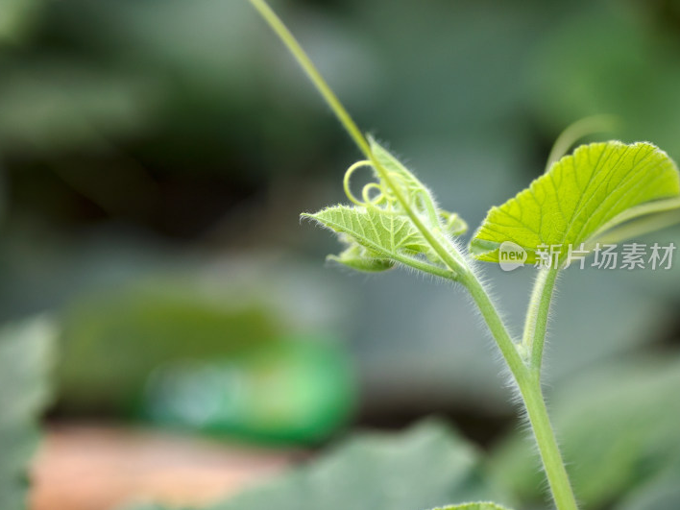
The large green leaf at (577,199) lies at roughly 22.8 cm from the camera.
